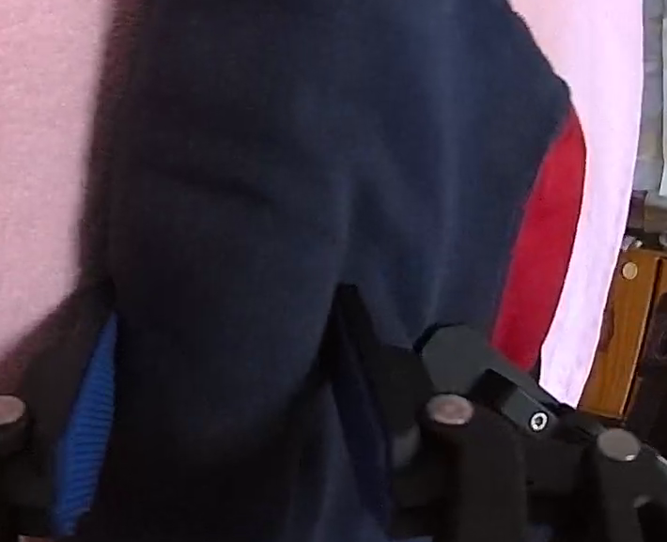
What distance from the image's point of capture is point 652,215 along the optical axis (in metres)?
1.262

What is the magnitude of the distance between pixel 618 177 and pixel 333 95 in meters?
0.532

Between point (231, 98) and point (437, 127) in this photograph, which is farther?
point (437, 127)

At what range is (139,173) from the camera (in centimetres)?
10.5

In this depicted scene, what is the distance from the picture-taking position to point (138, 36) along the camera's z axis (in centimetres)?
10.9

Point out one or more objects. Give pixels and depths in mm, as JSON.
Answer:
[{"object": "folded navy garment", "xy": [324, 86], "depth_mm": 104}]

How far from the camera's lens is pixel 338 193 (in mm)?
112

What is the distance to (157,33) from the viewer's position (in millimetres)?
103

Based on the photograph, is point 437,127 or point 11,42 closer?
point 11,42

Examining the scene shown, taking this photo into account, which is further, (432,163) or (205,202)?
(432,163)

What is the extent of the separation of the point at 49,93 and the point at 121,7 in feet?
0.086

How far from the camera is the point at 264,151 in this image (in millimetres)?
101

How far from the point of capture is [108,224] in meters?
0.121

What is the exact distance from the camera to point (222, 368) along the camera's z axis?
10.6cm

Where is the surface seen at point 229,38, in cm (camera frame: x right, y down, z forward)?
(-1.9, -4.3, 10.0)

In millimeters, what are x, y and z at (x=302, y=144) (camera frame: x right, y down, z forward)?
(-5, -23, 103)

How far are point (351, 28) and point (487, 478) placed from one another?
0.270 ft

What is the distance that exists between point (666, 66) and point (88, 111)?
1.314m
